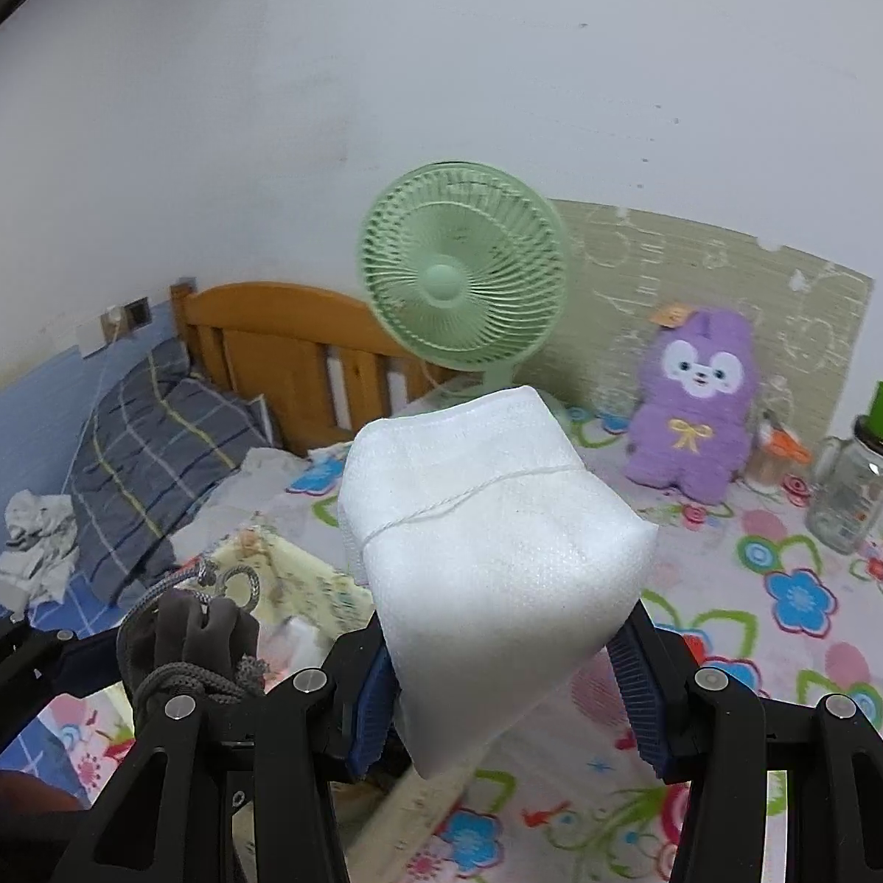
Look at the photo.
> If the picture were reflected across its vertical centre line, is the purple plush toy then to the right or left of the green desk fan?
left
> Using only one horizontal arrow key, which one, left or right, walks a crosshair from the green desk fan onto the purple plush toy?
right
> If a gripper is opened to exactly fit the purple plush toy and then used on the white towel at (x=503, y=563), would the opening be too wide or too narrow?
too wide
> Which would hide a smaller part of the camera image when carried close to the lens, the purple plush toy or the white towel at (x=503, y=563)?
the white towel
